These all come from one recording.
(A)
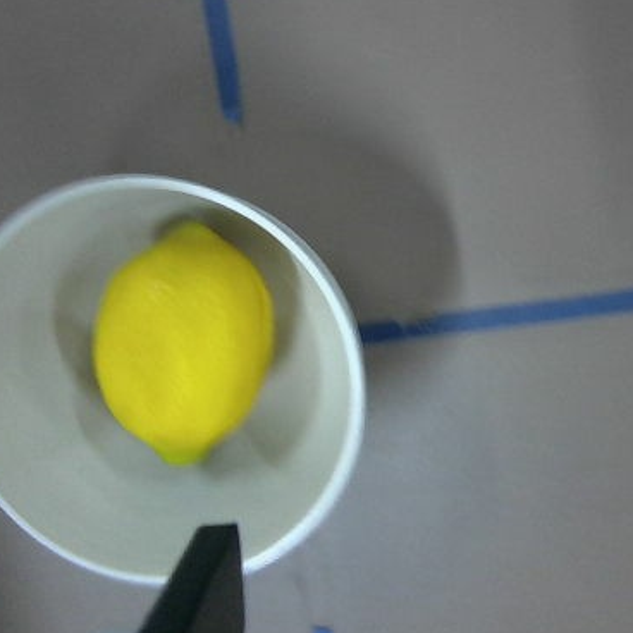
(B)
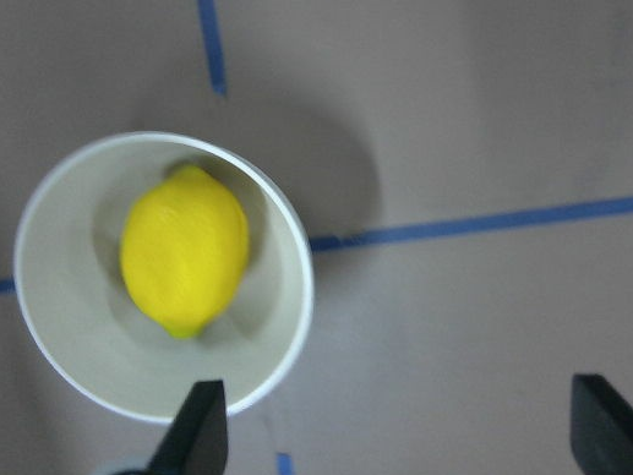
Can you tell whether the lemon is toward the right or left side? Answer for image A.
Left
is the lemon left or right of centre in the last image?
Left
